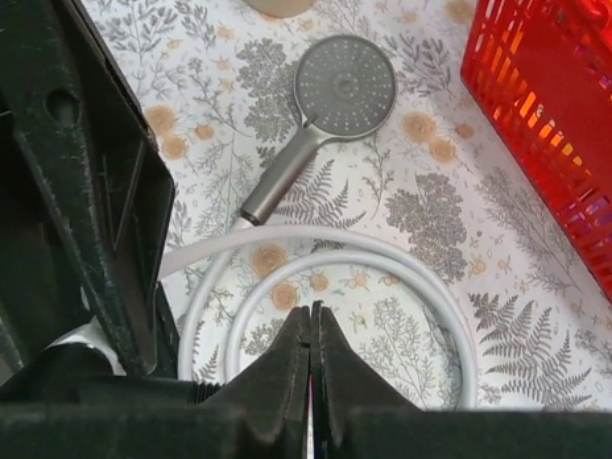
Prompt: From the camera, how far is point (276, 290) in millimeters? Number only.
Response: 546

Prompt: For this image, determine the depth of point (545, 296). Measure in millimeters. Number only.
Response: 547

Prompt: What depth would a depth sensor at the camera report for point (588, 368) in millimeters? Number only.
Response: 523

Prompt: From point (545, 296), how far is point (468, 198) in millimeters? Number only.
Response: 134

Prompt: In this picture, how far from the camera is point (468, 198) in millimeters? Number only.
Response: 583

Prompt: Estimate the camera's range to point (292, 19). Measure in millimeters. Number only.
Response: 660

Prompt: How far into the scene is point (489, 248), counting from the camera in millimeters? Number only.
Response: 564

